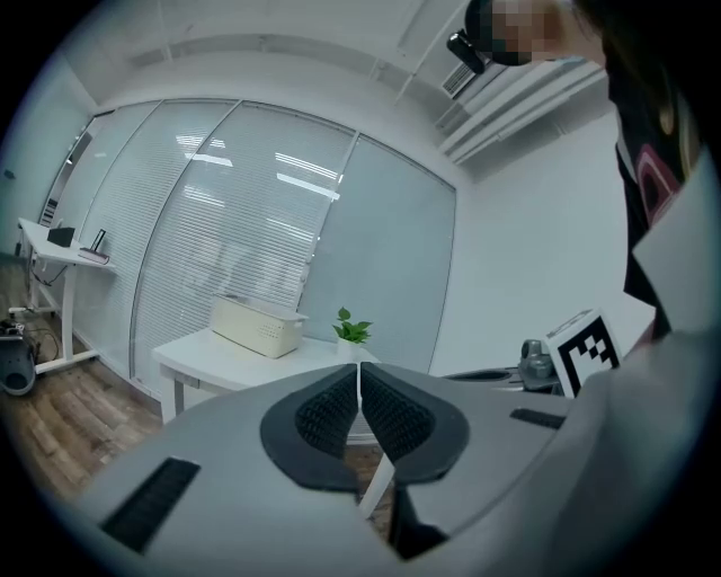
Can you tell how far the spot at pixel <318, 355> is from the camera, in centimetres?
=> approx. 69.3 cm
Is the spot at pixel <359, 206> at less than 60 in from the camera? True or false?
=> true
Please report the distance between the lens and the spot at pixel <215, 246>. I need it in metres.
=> approx. 0.804 m
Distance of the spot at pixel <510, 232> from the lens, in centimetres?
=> approx. 112.9 cm
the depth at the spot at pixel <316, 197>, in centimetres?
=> approx. 102.2 cm
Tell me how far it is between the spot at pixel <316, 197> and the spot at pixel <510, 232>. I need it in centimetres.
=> approx. 158.0 cm
